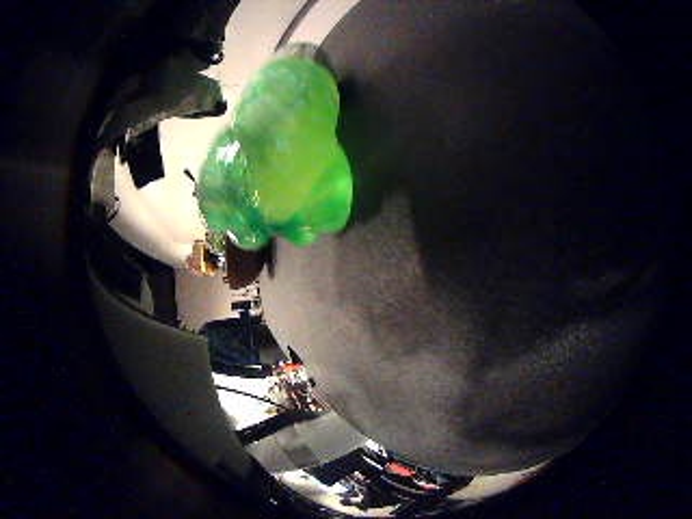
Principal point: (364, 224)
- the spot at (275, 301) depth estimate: 25.3 centimetres.
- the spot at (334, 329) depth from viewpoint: 9.9 centimetres.
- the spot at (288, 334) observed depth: 19.1 centimetres.
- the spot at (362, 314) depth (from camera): 7.9 centimetres.
